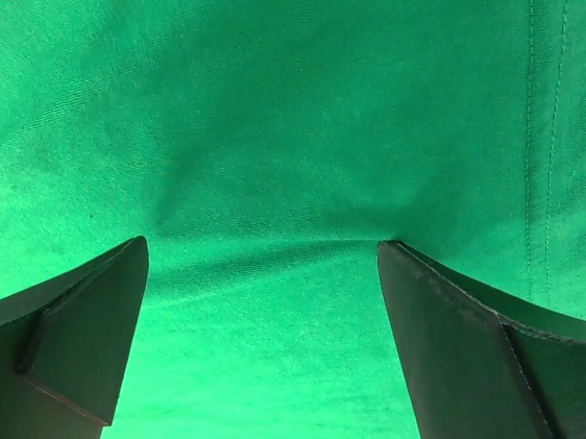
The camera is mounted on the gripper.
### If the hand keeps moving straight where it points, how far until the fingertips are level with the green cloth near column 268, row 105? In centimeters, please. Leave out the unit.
1.3

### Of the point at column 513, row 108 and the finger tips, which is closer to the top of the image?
the point at column 513, row 108

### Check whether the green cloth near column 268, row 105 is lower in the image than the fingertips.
no

